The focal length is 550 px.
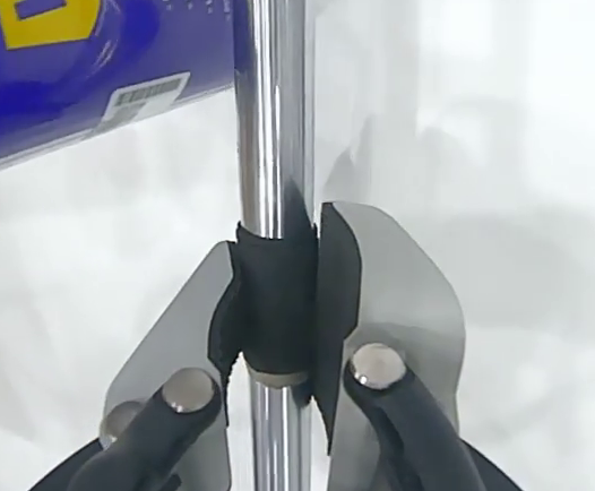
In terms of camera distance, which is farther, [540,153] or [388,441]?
[540,153]

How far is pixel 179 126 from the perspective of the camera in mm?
173

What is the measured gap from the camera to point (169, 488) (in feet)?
0.251

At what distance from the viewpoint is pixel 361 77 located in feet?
0.464

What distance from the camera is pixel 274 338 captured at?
11.7cm

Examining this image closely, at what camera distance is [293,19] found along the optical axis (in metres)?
0.098

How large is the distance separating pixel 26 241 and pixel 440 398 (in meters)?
0.202

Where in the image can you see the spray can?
(44,20)

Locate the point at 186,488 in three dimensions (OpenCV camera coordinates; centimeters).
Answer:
(-1.7, 3.6, 8.0)

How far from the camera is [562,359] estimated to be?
153mm

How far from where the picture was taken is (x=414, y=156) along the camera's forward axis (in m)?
0.145

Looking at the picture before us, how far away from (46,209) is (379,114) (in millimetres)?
145

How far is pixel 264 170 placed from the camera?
10.7cm

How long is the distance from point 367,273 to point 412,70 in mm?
63

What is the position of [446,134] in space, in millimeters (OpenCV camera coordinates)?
(37, -26, 139)

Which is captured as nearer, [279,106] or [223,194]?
[279,106]

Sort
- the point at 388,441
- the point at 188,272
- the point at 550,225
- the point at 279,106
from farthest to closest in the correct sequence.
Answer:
the point at 188,272
the point at 550,225
the point at 279,106
the point at 388,441

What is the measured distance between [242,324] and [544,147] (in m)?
0.082
